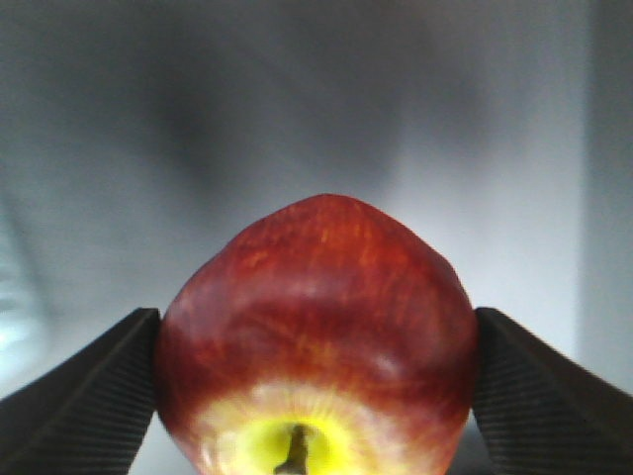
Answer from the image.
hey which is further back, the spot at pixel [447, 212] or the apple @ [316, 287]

the spot at pixel [447, 212]

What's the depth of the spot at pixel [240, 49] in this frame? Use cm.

19.6 centimetres

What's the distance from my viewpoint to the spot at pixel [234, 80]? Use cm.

19.9 centimetres

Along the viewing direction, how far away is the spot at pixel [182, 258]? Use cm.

21.6 centimetres

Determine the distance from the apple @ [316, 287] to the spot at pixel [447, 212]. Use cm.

13.0 centimetres

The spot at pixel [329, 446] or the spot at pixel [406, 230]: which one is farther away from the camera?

the spot at pixel [406, 230]

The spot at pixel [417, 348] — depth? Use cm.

9.5 centimetres

